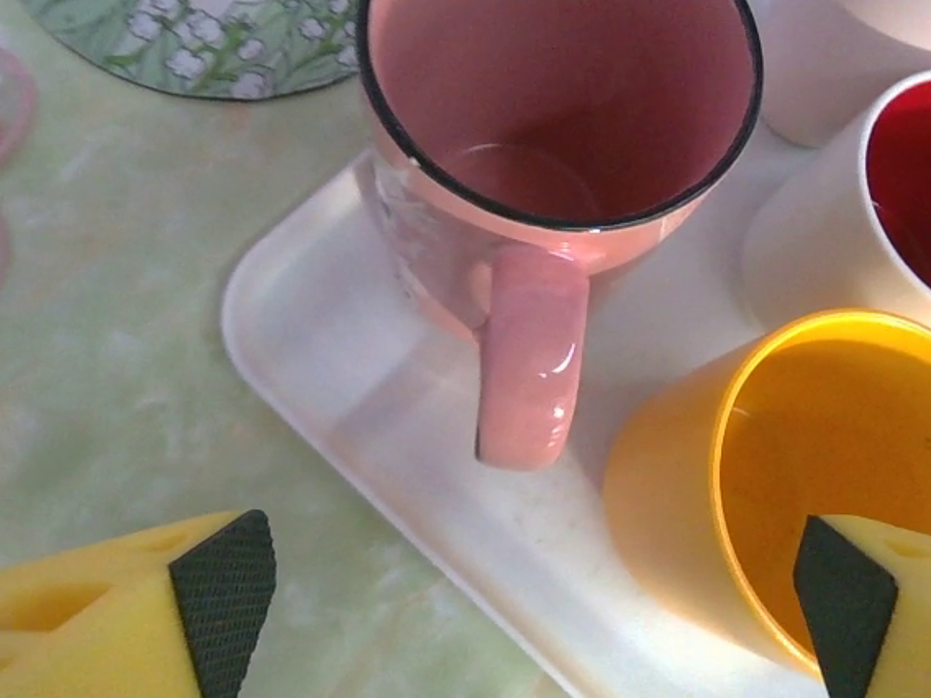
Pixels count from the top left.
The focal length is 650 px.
The off-center distance of the tray at pixel x=312, y=338 from the gripper centerline is 0.08 meters to the left.
The tray at pixel x=312, y=338 lies at roughly 0.22 meters from the camera.
Right now, the pink cup at pixel x=549, y=76 is 0.14 meters from the gripper tips.
